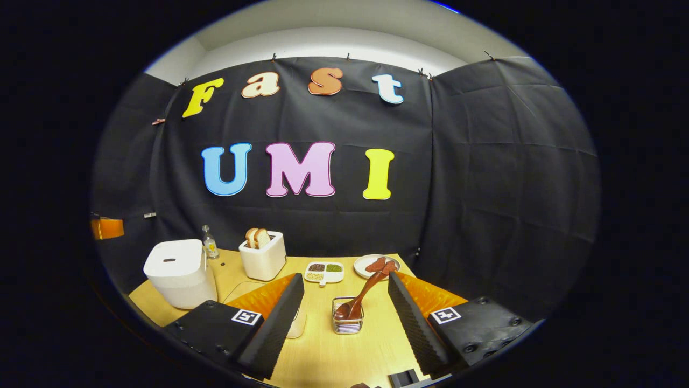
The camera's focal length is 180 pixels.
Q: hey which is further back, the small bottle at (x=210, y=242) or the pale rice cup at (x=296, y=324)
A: the small bottle
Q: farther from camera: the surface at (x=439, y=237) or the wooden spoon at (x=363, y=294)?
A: the surface at (x=439, y=237)
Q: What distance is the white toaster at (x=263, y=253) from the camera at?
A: ~0.527 metres
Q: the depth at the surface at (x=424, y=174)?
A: ~0.975 metres
